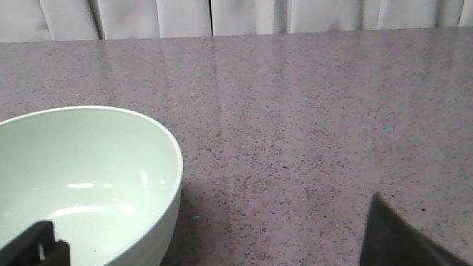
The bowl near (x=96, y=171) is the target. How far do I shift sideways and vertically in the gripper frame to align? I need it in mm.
left 101 mm / down 114 mm
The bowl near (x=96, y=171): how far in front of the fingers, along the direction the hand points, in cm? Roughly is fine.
27 cm
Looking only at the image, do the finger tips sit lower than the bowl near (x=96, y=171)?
yes
